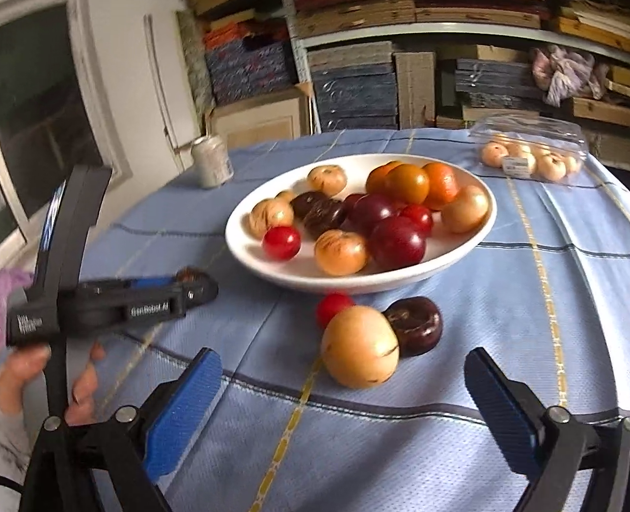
Operator: Does point <124, 400> or point <385, 100> sit farther from the camera?
Robot: Point <385, 100>
Operator: Which sits in front relative to the camera, the tan fruit @ <360, 347> or point <236, 37>?
Robot: The tan fruit @ <360, 347>
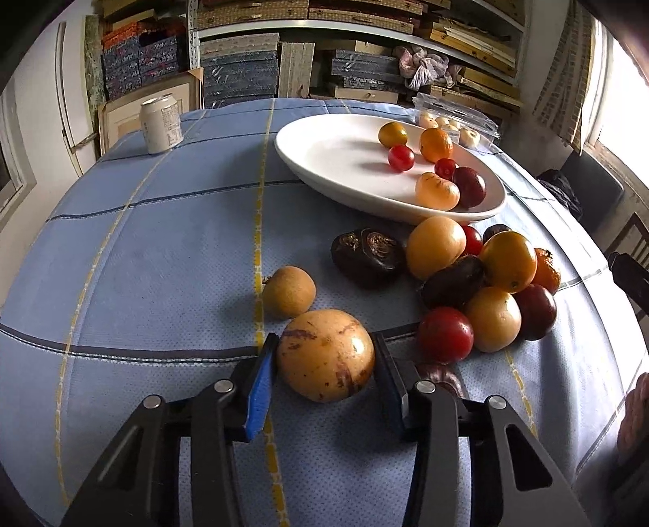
Operator: Does the small brown fruit @ <289, 291> or the white oval plate @ <324, 150> sit farther from the camera?
Robot: The white oval plate
Operator: Which sits in front relative to the camera, the drink can @ <161, 124> or the tan speckled round fruit @ <325, 354>?
Robot: The tan speckled round fruit
